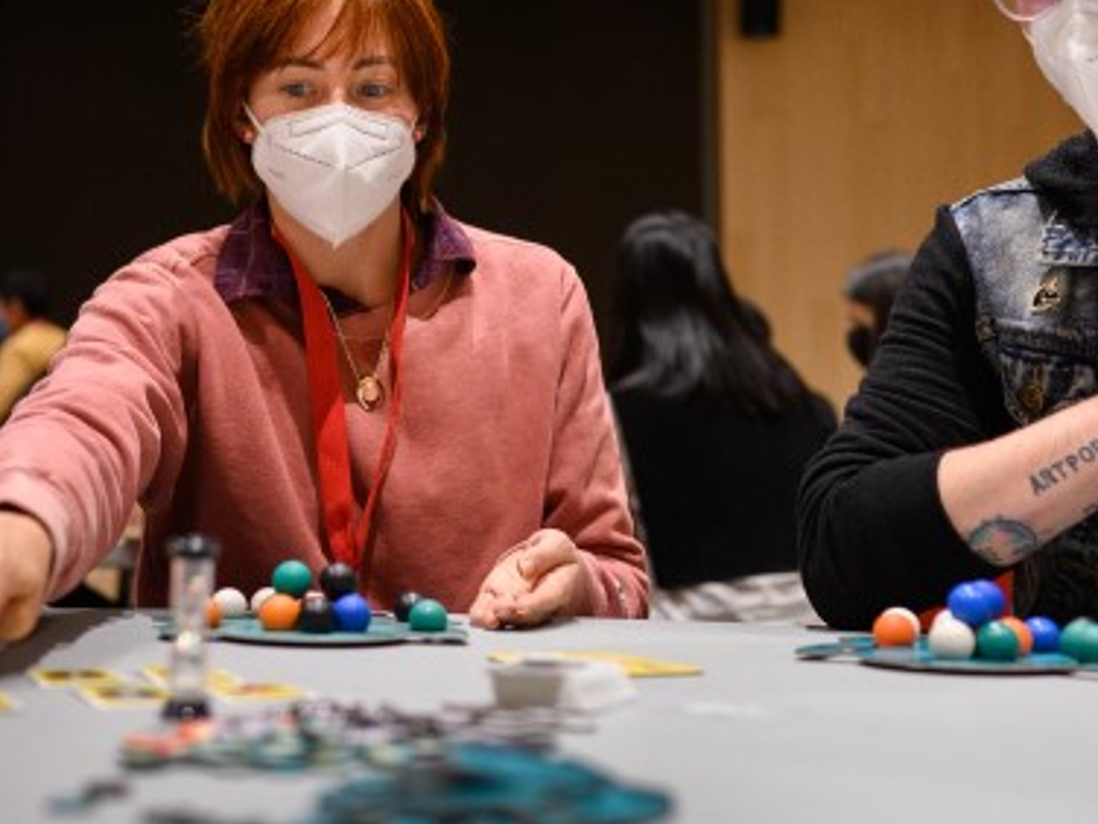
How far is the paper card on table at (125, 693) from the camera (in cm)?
107.9
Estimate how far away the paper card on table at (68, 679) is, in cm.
115.3
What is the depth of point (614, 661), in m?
1.312
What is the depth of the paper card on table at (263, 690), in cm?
110.4
